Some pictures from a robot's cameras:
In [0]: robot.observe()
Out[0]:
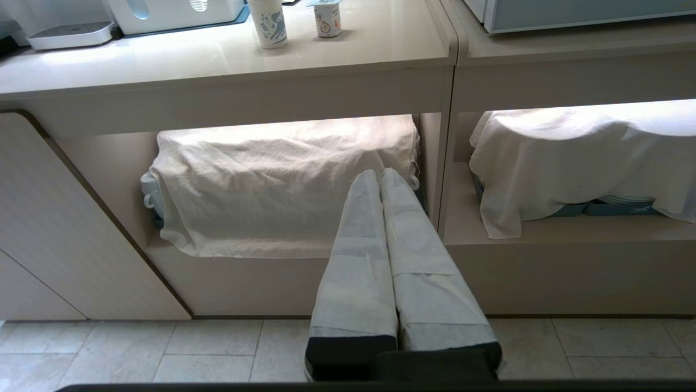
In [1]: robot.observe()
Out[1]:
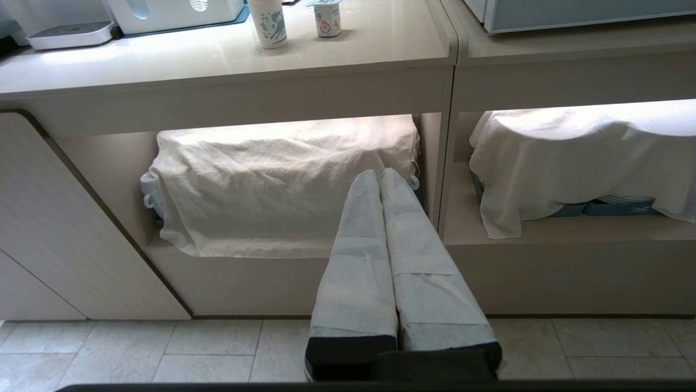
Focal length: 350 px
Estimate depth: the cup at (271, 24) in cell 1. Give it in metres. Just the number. 0.652
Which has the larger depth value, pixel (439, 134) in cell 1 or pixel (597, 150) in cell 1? pixel (597, 150) in cell 1
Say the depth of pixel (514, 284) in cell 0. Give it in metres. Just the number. 1.035
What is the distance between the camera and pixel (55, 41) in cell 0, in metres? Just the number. 0.815
